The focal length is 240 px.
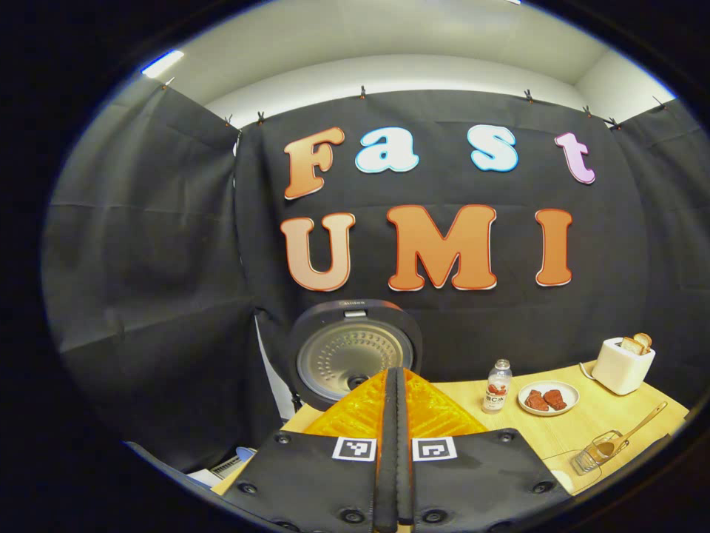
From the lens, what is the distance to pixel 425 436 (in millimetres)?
69

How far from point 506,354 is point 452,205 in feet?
2.11

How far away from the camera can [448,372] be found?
0.74 m

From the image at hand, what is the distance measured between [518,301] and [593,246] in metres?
0.41

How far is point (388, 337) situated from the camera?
1.154 feet

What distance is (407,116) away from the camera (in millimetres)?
755

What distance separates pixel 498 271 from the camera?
0.68m

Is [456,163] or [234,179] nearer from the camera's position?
[456,163]

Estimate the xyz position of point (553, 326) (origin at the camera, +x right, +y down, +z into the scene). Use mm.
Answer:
(707, 249, 605)

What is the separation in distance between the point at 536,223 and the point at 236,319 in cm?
123.6

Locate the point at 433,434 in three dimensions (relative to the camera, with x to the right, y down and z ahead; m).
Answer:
(0.029, 0.078, 0.069)

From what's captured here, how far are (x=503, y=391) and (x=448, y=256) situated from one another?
503mm

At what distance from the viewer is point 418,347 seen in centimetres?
35.5

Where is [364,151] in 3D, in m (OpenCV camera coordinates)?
(0.023, -0.503, 0.814)

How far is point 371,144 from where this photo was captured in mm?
806

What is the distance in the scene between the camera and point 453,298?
2.405 feet

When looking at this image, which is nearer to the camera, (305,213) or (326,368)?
(326,368)

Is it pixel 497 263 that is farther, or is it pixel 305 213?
pixel 305 213

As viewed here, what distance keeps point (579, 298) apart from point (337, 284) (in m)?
0.93

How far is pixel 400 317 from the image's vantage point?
0.33m

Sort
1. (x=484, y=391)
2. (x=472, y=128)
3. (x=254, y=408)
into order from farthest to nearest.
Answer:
(x=254, y=408), (x=472, y=128), (x=484, y=391)

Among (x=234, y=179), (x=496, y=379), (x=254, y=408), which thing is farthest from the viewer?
(x=234, y=179)

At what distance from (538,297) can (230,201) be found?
4.463 feet
